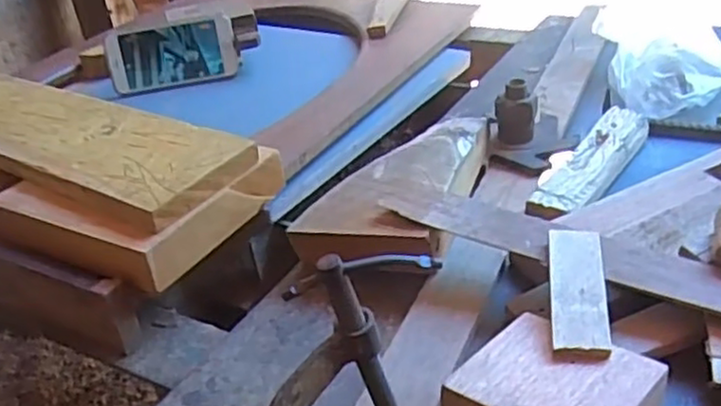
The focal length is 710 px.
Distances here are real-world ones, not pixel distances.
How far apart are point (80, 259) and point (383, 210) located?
0.745 ft

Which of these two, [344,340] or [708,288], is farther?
[708,288]

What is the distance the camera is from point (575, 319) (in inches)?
16.16

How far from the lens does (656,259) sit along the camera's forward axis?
45.9 centimetres

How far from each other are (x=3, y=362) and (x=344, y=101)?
2.731 ft

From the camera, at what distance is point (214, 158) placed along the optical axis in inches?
21.26

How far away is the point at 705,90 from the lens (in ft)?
2.262

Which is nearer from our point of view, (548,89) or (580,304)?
(580,304)

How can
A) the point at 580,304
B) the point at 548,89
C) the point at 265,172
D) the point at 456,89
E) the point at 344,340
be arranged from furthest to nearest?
the point at 456,89 > the point at 548,89 > the point at 265,172 > the point at 580,304 > the point at 344,340

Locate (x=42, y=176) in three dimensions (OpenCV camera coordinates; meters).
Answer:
(-0.253, -0.021, 0.562)

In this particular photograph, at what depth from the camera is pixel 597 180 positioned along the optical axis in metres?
0.582

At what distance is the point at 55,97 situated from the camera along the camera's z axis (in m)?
0.690

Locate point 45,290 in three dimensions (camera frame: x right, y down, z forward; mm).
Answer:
(-233, 65, 521)

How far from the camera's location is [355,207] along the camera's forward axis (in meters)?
0.537

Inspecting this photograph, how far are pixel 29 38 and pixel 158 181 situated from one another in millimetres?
795

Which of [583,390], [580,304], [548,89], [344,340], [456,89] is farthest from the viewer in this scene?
[456,89]

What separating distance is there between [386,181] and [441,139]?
0.067 metres

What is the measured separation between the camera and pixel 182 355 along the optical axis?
51.2 cm

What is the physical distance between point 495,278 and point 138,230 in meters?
0.256

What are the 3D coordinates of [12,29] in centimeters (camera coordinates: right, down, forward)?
(-55.5, -27.6, 112.7)

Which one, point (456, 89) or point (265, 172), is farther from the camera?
point (456, 89)

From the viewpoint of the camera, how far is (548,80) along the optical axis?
76.7 cm

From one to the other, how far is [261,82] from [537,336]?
1.985ft
